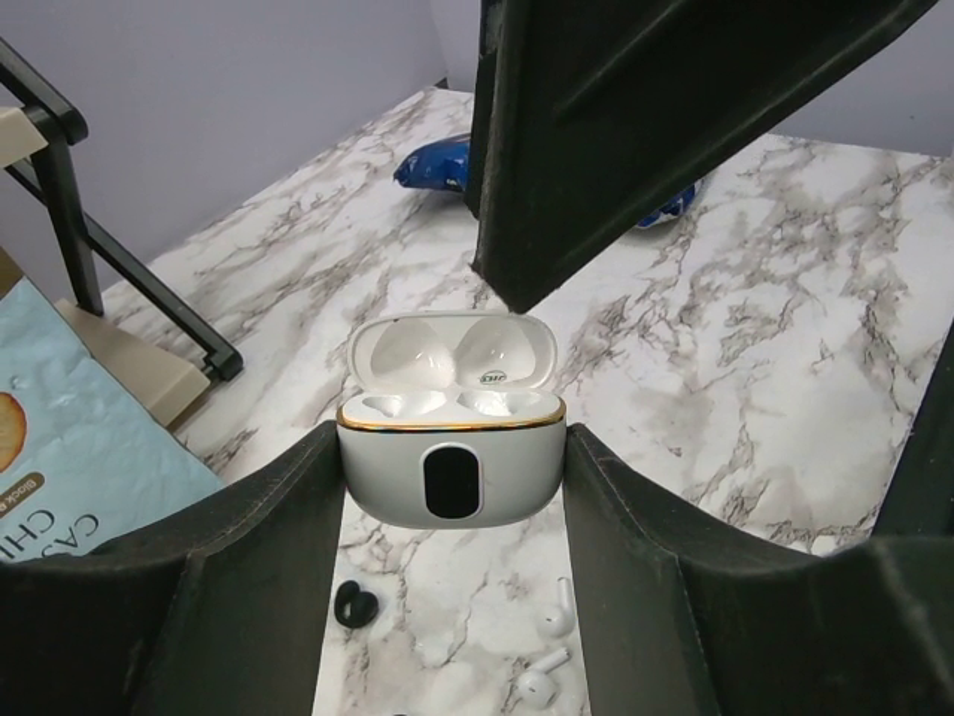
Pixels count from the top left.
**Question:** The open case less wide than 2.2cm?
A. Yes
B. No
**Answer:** B.

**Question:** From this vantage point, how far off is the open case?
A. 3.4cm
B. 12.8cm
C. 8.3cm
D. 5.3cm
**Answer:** B.

